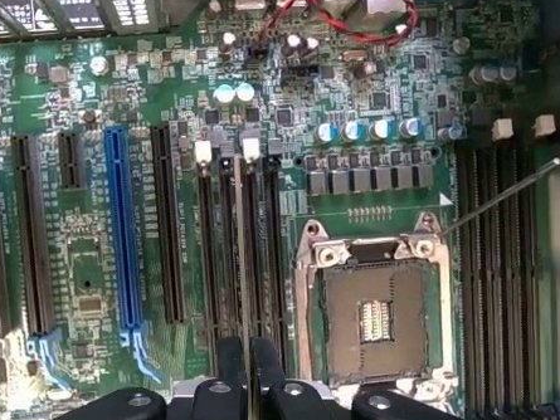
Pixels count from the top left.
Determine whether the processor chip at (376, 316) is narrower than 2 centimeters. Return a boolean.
false
